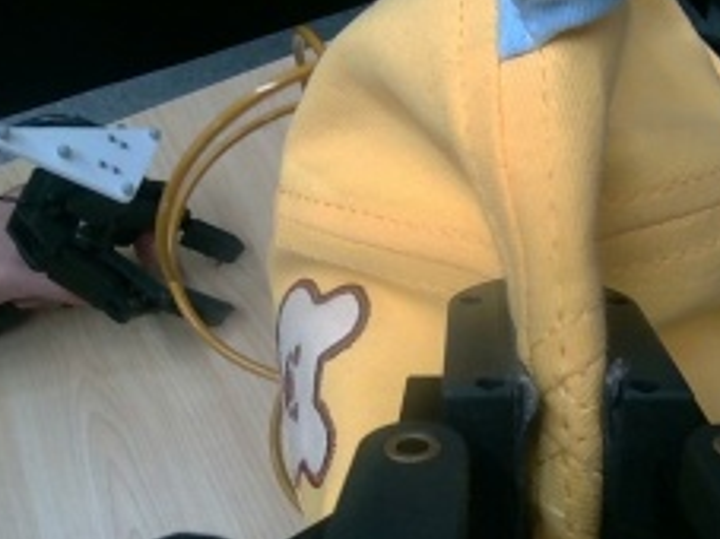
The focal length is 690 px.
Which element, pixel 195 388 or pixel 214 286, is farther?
pixel 214 286

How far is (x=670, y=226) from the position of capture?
0.383 ft

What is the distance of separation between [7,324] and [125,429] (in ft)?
0.414

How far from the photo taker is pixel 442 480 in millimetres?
65

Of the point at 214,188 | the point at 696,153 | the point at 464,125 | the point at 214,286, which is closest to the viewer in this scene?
the point at 464,125

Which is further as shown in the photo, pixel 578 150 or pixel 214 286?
pixel 214 286

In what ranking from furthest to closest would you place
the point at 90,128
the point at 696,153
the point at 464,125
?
the point at 90,128
the point at 696,153
the point at 464,125

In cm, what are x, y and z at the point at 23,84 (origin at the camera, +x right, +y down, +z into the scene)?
(-65.6, -36.6, 151.2)

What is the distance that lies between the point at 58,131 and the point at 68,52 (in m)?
1.220

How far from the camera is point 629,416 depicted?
7.3cm

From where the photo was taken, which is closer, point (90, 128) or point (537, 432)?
point (537, 432)

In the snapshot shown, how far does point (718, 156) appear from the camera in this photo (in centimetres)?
11.6

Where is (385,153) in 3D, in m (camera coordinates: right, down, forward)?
(0.005, -0.021, 0.126)

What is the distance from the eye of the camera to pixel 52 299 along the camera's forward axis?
46.7 cm

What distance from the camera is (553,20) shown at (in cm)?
8.0

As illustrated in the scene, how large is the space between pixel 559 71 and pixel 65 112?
164.9cm

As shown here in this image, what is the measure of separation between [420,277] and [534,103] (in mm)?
52

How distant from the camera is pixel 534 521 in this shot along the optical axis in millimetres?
82

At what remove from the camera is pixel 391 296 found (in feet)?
0.446

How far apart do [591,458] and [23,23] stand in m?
1.572

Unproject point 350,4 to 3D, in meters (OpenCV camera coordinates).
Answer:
(-0.013, -0.604, 1.632)

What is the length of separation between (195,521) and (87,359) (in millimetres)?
148

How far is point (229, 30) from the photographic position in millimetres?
1573
